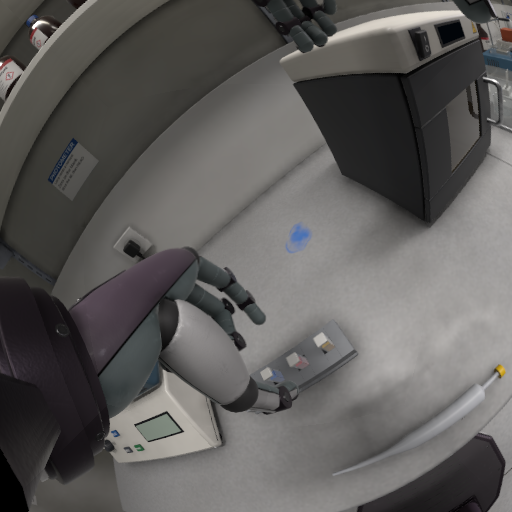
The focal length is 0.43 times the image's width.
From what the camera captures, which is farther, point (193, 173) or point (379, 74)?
point (193, 173)

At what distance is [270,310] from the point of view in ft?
1.20

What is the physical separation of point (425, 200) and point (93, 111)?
2.371ft

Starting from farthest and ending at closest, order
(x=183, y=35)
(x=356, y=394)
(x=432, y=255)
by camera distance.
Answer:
(x=183, y=35)
(x=432, y=255)
(x=356, y=394)

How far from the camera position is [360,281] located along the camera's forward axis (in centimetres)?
29.6

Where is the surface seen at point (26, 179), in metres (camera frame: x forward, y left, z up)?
(0.361, 0.677, 0.226)

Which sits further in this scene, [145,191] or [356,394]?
[145,191]

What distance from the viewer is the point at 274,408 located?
11.1cm

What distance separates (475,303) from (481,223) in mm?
130

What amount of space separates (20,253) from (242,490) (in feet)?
3.05

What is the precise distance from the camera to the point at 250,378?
0.10m

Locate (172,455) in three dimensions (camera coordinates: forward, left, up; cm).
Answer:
(25.4, 14.8, -35.3)

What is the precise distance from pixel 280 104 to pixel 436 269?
491mm

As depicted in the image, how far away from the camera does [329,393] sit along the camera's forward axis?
233 mm

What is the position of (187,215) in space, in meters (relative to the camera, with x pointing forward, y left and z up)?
(0.554, 0.181, 0.107)

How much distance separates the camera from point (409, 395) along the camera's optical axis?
0.567ft

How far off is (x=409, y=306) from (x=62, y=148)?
819mm

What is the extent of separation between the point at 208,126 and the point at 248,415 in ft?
1.89

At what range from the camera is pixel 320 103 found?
0.916ft

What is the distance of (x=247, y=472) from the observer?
0.21 meters

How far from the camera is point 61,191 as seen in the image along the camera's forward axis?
438mm

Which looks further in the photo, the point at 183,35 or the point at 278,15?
the point at 183,35

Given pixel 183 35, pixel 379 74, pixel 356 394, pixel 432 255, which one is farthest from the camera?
pixel 183 35
